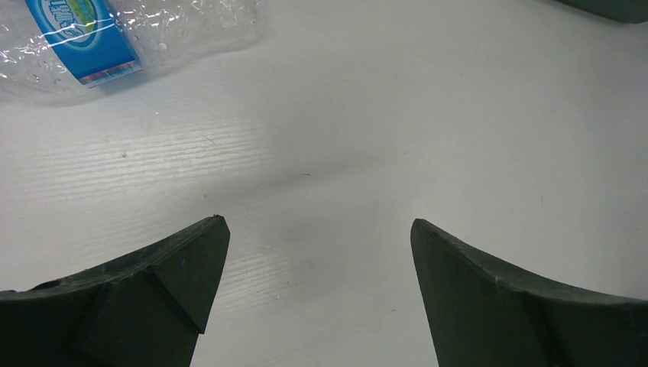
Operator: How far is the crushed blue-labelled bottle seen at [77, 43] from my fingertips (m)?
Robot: 0.191 m
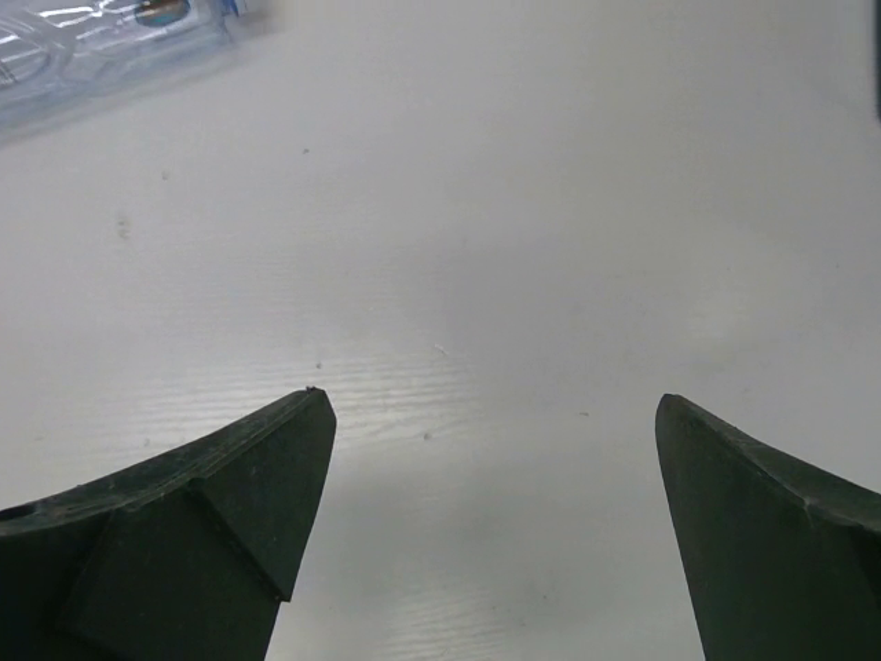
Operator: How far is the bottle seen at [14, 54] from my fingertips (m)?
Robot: 0.298 m
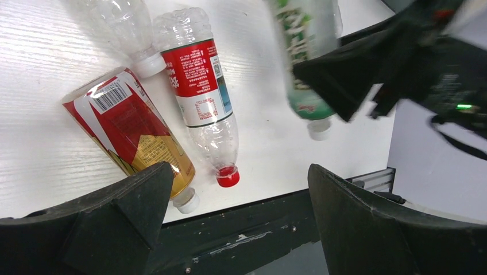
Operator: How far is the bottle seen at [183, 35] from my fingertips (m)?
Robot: 0.184 m
